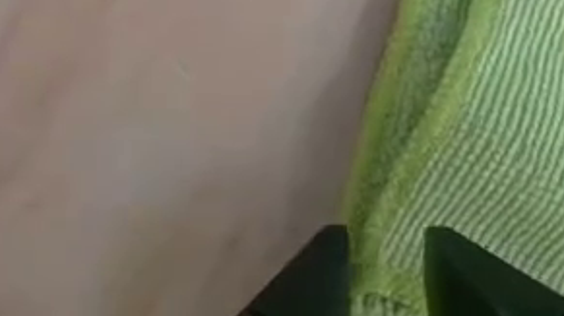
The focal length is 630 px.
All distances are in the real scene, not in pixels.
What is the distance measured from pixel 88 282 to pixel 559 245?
3.54 inches

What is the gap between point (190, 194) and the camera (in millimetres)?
120

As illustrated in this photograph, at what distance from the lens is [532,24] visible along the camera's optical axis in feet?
0.41

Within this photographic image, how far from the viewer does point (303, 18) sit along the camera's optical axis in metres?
0.13

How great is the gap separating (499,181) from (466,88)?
0.02 meters

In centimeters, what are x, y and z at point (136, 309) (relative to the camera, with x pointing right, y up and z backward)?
(-2.6, -2.7, -11.6)

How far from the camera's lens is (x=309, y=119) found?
0.406 ft

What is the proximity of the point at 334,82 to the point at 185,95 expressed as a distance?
29 millimetres

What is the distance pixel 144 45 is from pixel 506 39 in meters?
0.07

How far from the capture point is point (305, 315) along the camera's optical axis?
2.82 inches

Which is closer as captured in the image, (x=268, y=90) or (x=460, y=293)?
(x=460, y=293)

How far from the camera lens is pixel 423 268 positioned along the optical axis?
11.2cm

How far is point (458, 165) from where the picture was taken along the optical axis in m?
0.12

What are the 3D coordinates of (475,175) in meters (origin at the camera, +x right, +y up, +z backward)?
(0.038, -0.003, -0.121)

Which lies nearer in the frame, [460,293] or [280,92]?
[460,293]

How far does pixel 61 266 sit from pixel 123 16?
4.7 cm

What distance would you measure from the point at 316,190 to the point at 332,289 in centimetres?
4.4

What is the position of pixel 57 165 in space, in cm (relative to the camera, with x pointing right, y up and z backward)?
(-4.0, -0.1, -11.7)

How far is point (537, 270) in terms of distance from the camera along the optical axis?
4.76 inches

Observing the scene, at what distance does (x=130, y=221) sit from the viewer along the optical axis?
118 millimetres

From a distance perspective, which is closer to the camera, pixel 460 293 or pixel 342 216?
pixel 460 293
